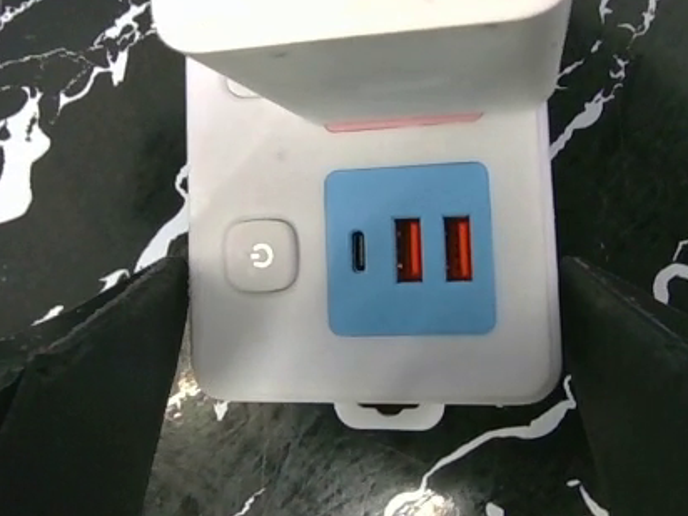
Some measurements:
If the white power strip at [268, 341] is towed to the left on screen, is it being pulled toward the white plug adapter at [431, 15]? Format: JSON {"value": "no"}
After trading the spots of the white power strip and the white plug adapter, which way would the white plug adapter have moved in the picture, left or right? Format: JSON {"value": "left"}
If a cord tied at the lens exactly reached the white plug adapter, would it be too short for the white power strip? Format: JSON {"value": "yes"}
